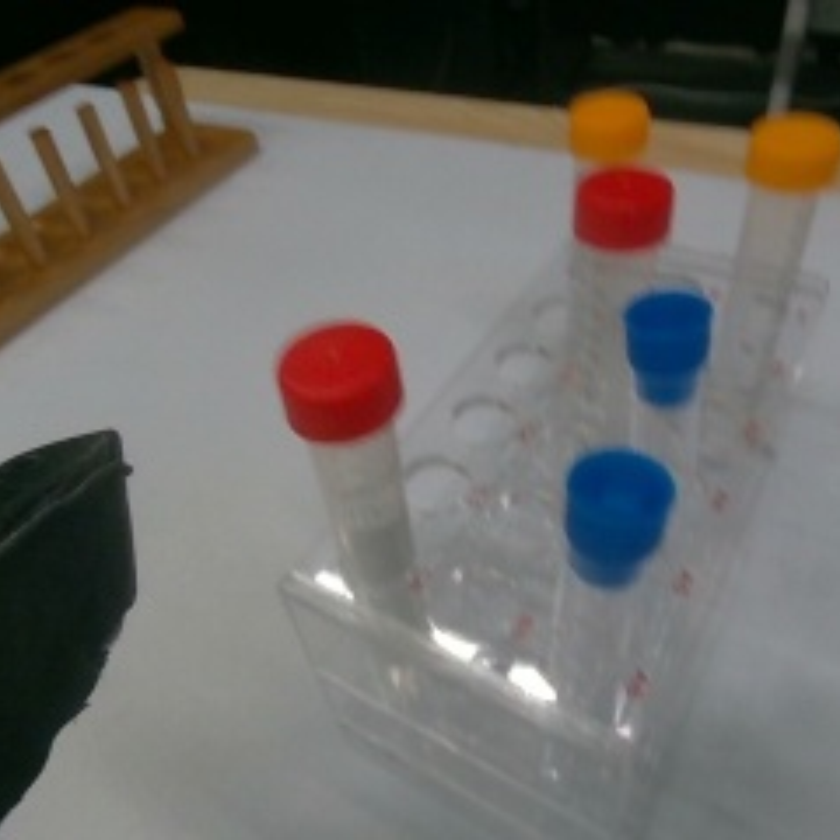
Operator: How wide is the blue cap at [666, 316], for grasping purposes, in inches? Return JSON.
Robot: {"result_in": 0.6}
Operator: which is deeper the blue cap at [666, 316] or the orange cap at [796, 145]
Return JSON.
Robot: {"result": "orange cap"}
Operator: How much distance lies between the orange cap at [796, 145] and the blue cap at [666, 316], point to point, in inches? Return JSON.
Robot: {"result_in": 2.8}
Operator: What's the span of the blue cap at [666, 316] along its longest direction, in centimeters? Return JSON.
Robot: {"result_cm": 2.2}
